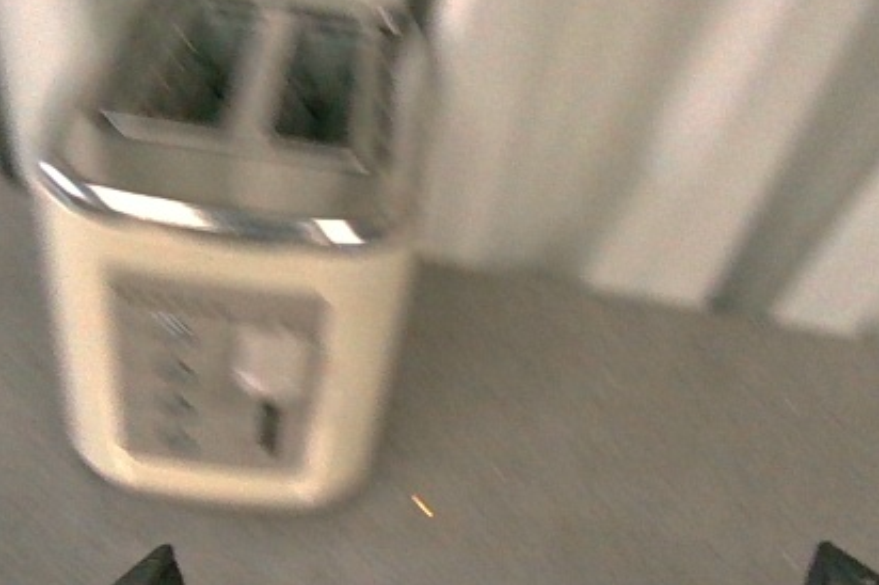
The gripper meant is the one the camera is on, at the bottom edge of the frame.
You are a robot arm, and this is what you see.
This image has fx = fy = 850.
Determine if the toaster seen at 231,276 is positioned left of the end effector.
yes

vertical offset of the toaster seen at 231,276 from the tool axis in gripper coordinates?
0.068 m down

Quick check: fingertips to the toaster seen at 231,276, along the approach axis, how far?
0.260 m

